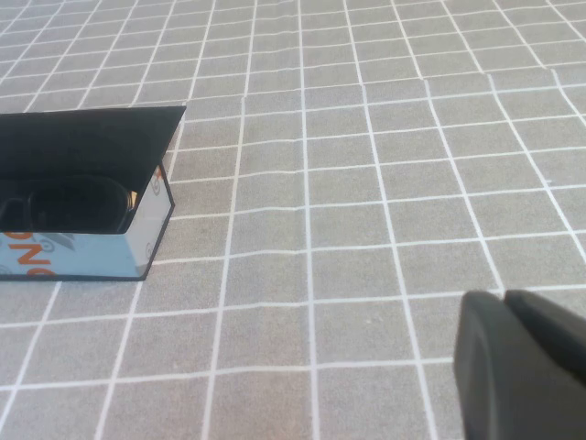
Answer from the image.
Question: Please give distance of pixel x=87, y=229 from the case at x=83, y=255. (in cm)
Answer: Approx. 1.8 centimetres

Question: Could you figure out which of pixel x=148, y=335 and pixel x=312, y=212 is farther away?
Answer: Pixel x=312, y=212

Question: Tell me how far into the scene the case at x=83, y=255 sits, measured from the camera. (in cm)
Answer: Approx. 31.4 centimetres

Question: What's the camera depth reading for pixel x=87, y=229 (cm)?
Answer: Approx. 30.4 centimetres

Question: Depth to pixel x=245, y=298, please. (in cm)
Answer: Approx. 30.3 centimetres

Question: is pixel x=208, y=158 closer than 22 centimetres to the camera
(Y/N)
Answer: N

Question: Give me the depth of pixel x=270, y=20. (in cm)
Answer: Approx. 59.9 centimetres

